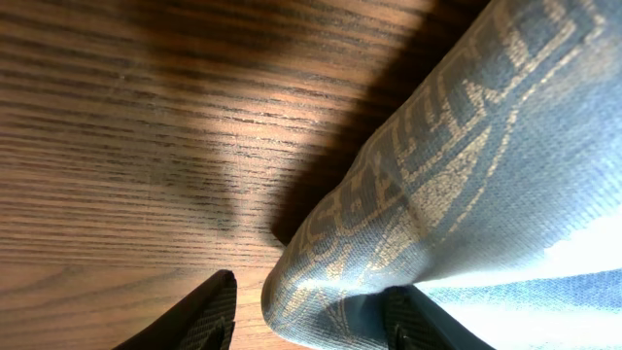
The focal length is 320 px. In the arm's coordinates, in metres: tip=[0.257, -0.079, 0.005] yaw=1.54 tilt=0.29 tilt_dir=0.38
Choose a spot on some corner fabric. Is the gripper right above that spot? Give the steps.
Corner fabric: at (471, 210)
Going straight down, the gripper lands at: (309, 287)
Gap right in the picture: about 0.040 m
Gap up in the picture: about 0.031 m
Picture right, in the arm's axes = (cos(yaw), sin(yaw)) = (cos(1.54), sin(1.54)) = (0.031, 1.000)
Picture up, in the arm's axes = (-sin(yaw), cos(yaw)) = (-1.000, 0.031)
Move = gap right * picture right + gap up * picture up = 0.040 * (0.031, 1.000) + 0.031 * (-1.000, 0.031) = (-0.030, 0.041) m
Target = tip + move = (0.257, -0.079) + (-0.030, 0.041) = (0.227, -0.038) m
Distance to move = sqrt((-0.030)^2 + 0.041^2) = 0.051 m
Lined up (within 0.02 m)? 0.051 >= 0.02, so no
